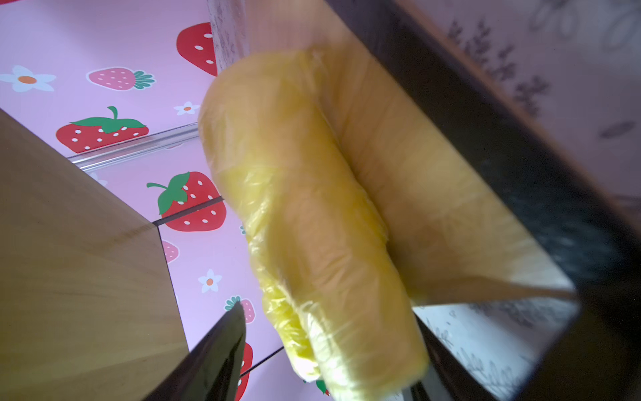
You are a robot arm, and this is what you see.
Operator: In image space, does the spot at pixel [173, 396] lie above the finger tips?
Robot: No.
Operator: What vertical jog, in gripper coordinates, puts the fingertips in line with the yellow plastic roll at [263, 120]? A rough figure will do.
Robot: Up: 7 centimeters.
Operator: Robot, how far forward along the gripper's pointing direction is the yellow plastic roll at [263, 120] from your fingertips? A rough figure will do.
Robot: Approximately 2 centimeters.
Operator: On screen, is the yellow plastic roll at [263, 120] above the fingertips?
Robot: Yes.
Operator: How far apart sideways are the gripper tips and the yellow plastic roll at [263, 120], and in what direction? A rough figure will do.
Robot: Left: 2 centimeters.
